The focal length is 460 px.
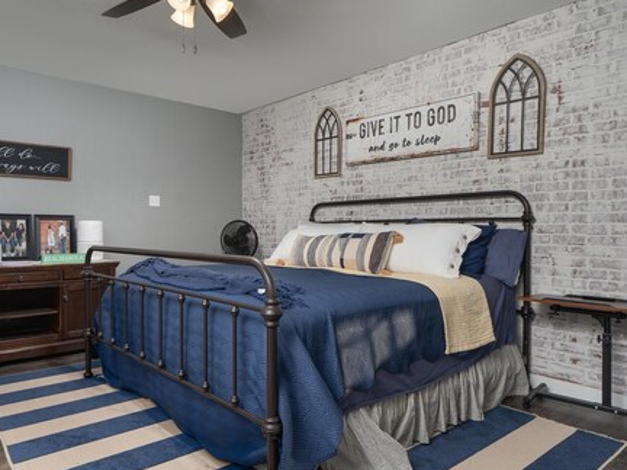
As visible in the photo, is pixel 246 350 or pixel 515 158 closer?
pixel 246 350

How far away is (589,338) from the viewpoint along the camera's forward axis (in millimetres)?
2909

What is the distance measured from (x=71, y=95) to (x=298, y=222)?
2470 mm

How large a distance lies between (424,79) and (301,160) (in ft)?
5.01

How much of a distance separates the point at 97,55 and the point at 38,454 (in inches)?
114

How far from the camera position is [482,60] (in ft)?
11.0

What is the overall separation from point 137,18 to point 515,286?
3022mm

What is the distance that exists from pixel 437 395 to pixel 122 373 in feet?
5.98

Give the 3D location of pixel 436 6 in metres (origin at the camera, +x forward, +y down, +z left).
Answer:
(2.89, -1.41, -0.75)

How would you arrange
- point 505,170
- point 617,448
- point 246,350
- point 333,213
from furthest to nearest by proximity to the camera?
point 333,213 > point 505,170 > point 617,448 > point 246,350

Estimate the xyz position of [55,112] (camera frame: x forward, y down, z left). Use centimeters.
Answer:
(400, -111, 233)

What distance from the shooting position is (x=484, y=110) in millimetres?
3356

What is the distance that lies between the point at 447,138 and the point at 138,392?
9.10 ft

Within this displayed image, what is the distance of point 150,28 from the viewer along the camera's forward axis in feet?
10.1

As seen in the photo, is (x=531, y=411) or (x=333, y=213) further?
(x=333, y=213)

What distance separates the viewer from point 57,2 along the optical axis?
2655 mm

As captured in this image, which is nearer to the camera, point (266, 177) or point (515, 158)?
point (515, 158)

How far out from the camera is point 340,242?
3272mm

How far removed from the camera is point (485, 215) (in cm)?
336

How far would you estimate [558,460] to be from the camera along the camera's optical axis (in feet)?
7.01

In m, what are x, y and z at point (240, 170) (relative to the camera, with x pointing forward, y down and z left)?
(5.43, -0.77, 0.88)

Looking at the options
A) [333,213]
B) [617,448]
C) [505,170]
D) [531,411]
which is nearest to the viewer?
[617,448]

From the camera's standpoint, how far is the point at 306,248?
3.46 m
